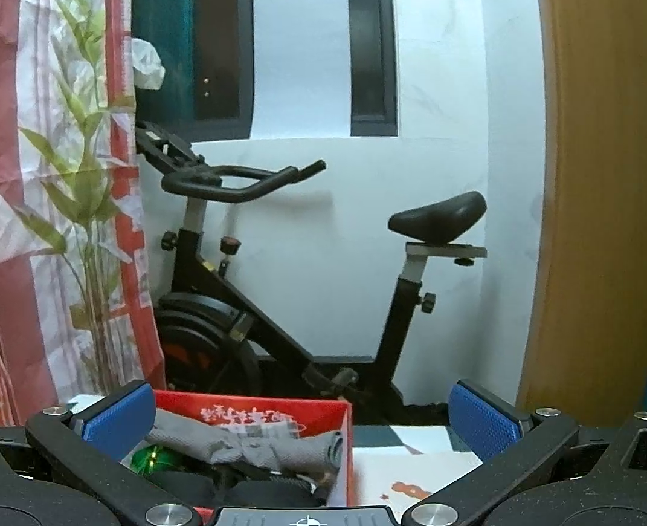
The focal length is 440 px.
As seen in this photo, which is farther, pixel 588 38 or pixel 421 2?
pixel 421 2

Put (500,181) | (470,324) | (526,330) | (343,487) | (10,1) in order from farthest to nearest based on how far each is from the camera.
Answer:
(470,324), (500,181), (526,330), (10,1), (343,487)

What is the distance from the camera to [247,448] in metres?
0.576

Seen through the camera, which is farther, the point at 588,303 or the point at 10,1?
the point at 588,303

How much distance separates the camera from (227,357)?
1192 mm

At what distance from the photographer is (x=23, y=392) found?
64.7 centimetres

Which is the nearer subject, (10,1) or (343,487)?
(343,487)

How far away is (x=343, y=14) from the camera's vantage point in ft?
4.477

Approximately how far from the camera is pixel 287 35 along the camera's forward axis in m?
1.406

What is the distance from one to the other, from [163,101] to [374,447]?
139.8 centimetres

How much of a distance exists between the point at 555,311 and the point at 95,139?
969 mm

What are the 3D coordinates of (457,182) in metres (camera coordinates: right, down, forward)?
(0.404, -0.244, 1.309)

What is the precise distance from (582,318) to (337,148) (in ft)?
2.840

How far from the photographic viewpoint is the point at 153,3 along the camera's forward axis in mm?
1475

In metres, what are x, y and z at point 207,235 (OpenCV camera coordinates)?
(-0.350, -0.084, 1.335)

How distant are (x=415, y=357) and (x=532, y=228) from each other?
71.4cm

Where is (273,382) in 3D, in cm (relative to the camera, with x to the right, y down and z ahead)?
(-13.9, 33.8, 124.5)

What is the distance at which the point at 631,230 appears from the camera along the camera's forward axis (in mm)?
684

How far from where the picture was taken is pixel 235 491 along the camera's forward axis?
494 millimetres

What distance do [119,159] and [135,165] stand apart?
0.210 feet

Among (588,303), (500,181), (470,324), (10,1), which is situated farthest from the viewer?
(470,324)

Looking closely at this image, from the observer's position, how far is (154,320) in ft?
3.644

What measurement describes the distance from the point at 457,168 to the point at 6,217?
1.170 metres
